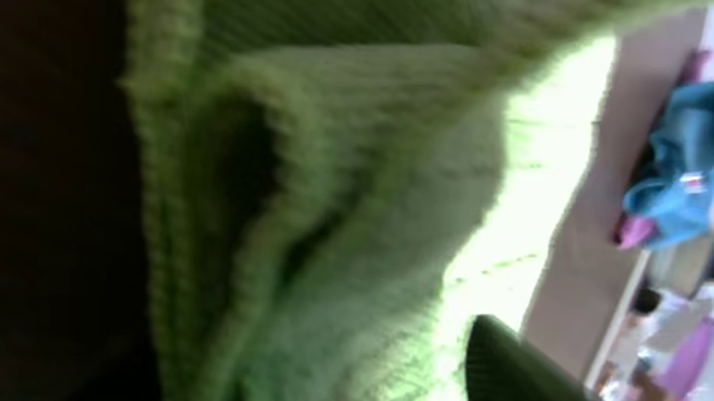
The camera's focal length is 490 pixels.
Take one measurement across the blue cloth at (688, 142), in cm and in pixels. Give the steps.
Physical size ≈ 19.6 cm
Opposite edges: (654, 247), (709, 82)
Size in the image = √((709 - 654)² + (247 - 82)²) = 174 px
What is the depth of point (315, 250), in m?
0.070
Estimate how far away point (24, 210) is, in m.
0.068
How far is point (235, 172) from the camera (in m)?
0.070
